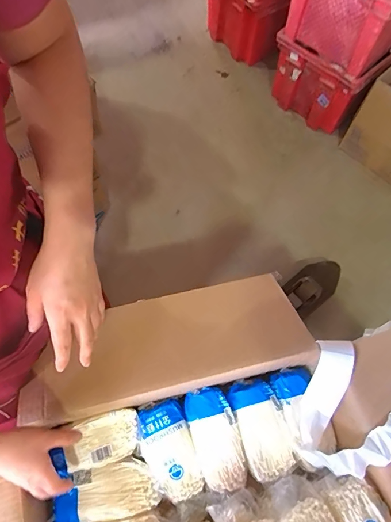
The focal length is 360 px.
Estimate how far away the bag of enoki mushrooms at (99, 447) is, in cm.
56.4
